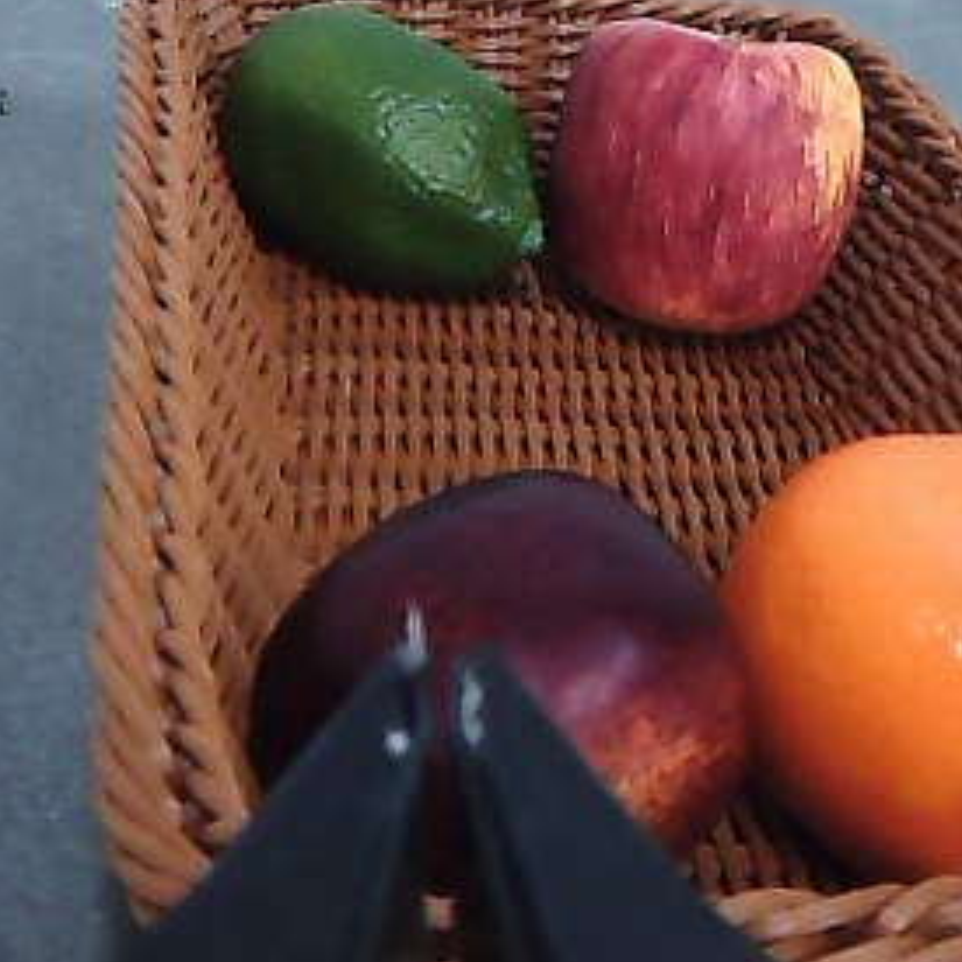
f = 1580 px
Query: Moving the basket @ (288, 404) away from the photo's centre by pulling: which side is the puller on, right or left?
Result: left
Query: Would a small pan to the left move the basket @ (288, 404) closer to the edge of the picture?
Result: no
